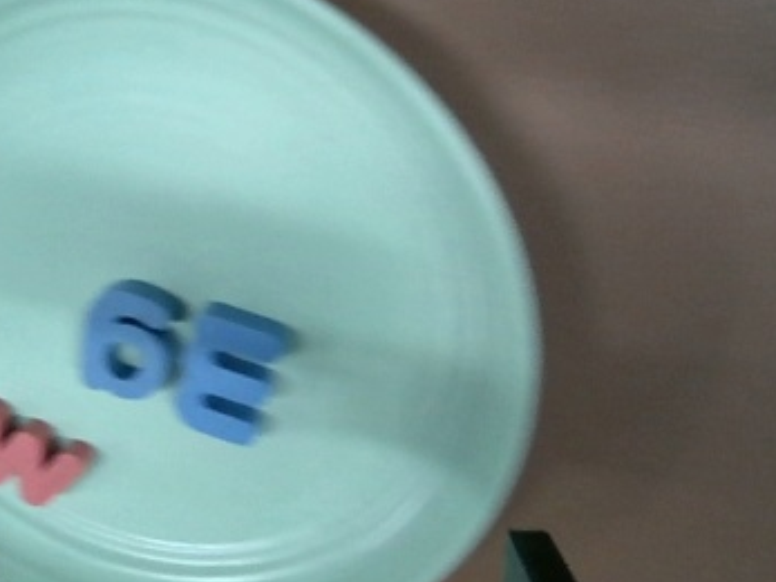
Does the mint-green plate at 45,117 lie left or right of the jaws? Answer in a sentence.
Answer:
To center on the mint-green plate at 45,117, the arm must translate left.
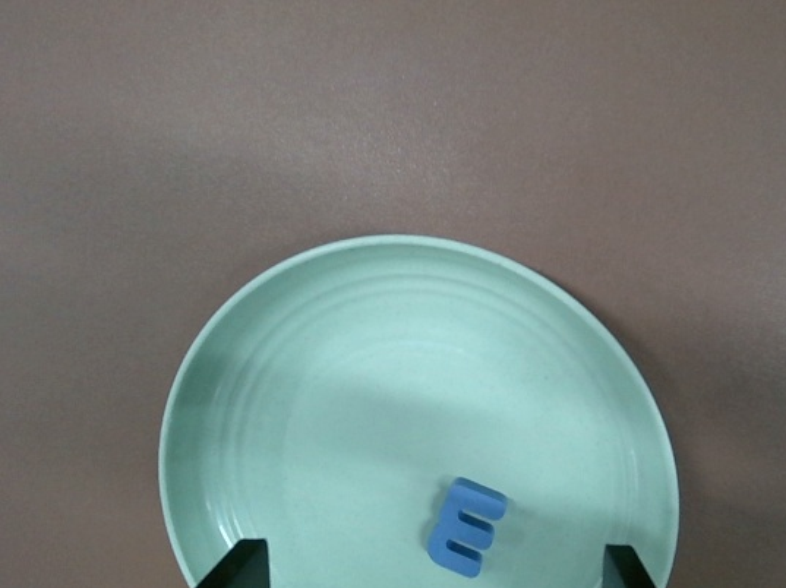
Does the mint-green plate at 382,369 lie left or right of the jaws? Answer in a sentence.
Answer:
To center on the mint-green plate at 382,369, the arm must translate left.
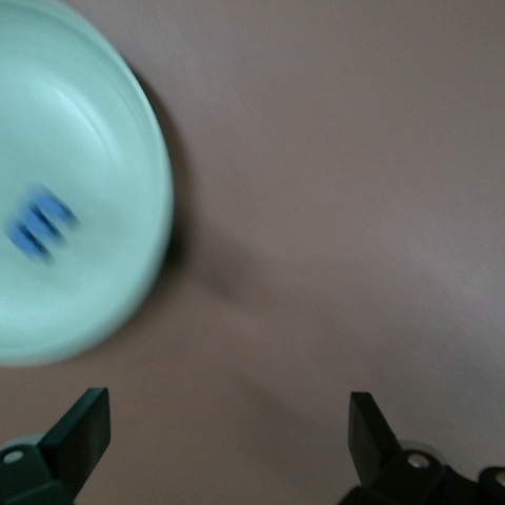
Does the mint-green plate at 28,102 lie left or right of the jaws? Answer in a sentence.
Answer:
To center on the mint-green plate at 28,102, the arm must translate left.
